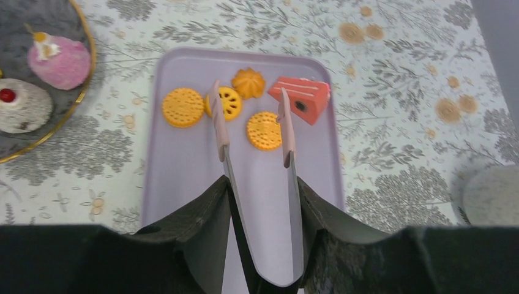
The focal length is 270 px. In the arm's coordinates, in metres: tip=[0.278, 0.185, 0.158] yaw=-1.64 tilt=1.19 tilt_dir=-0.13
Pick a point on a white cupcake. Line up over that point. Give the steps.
White cupcake: pixel (26, 100)
Where the gripper would land: (240, 208)
Offset right in the image ~ -0.217 m
Offset up in the image ~ 0.097 m
Image right, in the arm's axes = (cos(yaw), sin(yaw)) = (cos(-1.64), sin(-1.64)) = (-0.069, -0.998)
Image up, in the arm's axes = (-sin(yaw), cos(yaw)) = (0.998, -0.069)
Move = offset right * image right + offset up * image up = -0.217 * (-0.069, -0.998) + 0.097 * (0.998, -0.069) = (0.112, 0.210) m
New position = tip + move = (0.278, 0.185) + (0.112, 0.210) = (0.390, 0.395) m
Length of the move = sqrt(0.112**2 + 0.210**2) = 0.238 m
Lined up to begin with (within 0.02 m)? 0.238 >= 0.02, so no
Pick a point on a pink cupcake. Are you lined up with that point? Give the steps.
Pink cupcake: pixel (58, 57)
Where the gripper would land: (240, 208)
Offset right in the image ~ -0.191 m
Offset up in the image ~ 0.141 m
Image right, in the arm's axes = (cos(yaw), sin(yaw)) = (cos(-1.64), sin(-1.64)) = (-0.069, -0.998)
Image up, in the arm's axes = (-sin(yaw), cos(yaw)) = (0.998, -0.069)
Move = offset right * image right + offset up * image up = -0.191 * (-0.069, -0.998) + 0.141 * (0.998, -0.069) = (0.154, 0.181) m
New position = tip + move = (0.278, 0.185) + (0.154, 0.181) = (0.432, 0.366) m
Length of the move = sqrt(0.154**2 + 0.181**2) = 0.238 m
Lined up (within 0.02 m)? 0.238 >= 0.02, so no
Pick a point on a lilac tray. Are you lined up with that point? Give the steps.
Lilac tray: pixel (184, 168)
Where the gripper would land: (240, 208)
Offset right in the image ~ -0.063 m
Offset up in the image ~ 0.043 m
Image right, in the arm's axes = (cos(yaw), sin(yaw)) = (cos(-1.64), sin(-1.64)) = (-0.069, -0.998)
Image up, in the arm's axes = (-sin(yaw), cos(yaw)) = (0.998, -0.069)
Move = offset right * image right + offset up * image up = -0.063 * (-0.069, -0.998) + 0.043 * (0.998, -0.069) = (0.047, 0.060) m
New position = tip + move = (0.278, 0.185) + (0.047, 0.060) = (0.325, 0.245) m
Length of the move = sqrt(0.047**2 + 0.060**2) = 0.076 m
Lined up (within 0.02 m)? 0.076 >= 0.02, so no
